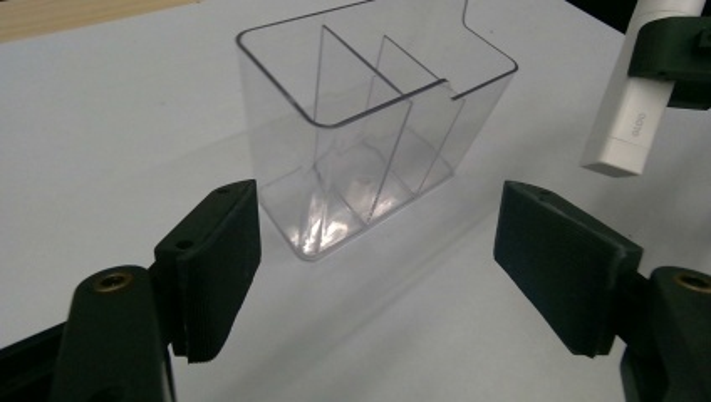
Q: How much distance separates the camera from the white tube at (629, 118), in cm? Format: JSON
A: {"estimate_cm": 15.6}
Q: Could you tell me how far apart the point at (12, 183) and the white tube at (629, 118) really are, in cm? Format: JSON
A: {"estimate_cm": 31.5}
Q: Now find how far the point at (431, 347) is from the point at (404, 335). Answer in cm. Format: JSON
A: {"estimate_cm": 1.5}
Q: So how far away from us is the point at (31, 91) in this picture, in cm? Format: JSON
A: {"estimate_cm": 24.1}
Q: Checking: how far is the point at (358, 355) from my camera right now, in cm? Format: JSON
A: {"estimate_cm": 17.7}
Q: The point at (404, 335) — depth, in cm? Format: JSON
A: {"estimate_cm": 18.6}
